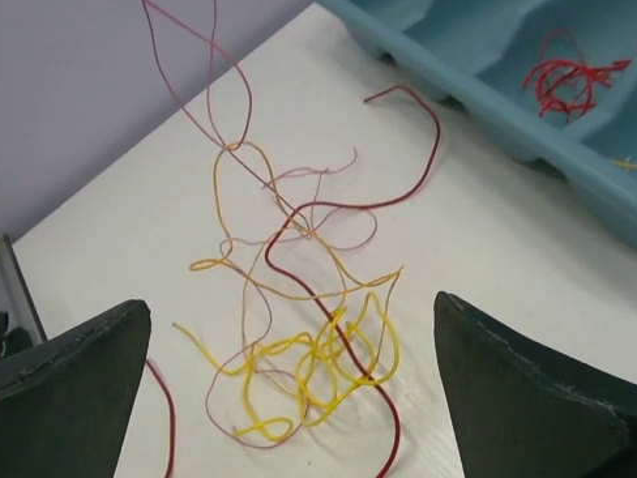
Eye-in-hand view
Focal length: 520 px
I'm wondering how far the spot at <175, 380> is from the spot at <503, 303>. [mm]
Straight line: 269 mm.
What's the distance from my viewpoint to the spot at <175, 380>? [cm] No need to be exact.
Depth: 43 cm.
